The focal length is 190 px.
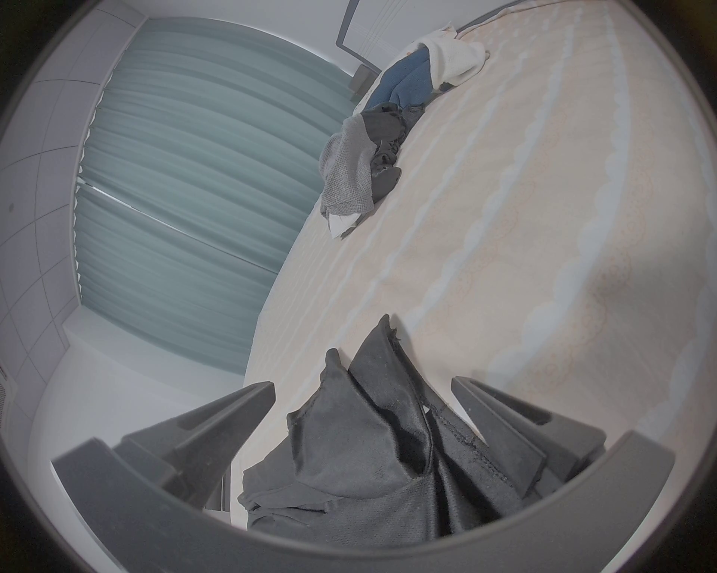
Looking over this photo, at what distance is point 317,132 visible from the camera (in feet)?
3.906

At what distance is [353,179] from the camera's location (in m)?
0.275

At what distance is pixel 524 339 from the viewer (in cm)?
8.0

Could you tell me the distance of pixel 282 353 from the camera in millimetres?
439

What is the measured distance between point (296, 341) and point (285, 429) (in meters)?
0.169

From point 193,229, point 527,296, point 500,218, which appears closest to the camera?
point 527,296

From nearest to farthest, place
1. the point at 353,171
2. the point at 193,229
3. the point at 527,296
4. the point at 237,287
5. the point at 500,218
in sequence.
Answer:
the point at 527,296, the point at 500,218, the point at 353,171, the point at 193,229, the point at 237,287

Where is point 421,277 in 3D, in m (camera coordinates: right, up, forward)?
(0.055, 0.008, 0.165)

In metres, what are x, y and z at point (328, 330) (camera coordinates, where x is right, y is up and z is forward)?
(-0.042, -0.063, 0.277)

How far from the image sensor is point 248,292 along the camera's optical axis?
1679mm

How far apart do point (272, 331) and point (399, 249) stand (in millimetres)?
625

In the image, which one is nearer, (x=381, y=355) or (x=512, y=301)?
(x=512, y=301)

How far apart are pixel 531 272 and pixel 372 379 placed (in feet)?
0.442

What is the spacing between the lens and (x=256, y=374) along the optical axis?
0.674m

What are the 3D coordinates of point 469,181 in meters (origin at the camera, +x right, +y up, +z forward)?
(0.104, 0.098, 0.151)

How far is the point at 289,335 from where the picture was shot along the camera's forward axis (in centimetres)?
44.5

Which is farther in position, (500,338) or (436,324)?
(436,324)

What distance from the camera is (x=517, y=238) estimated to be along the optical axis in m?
0.101

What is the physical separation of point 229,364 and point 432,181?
2.763 metres

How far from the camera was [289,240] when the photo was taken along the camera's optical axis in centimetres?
154.8

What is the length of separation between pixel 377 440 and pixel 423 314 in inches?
3.92

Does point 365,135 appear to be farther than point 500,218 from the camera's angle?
Yes

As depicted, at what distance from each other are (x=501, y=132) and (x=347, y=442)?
0.318 m
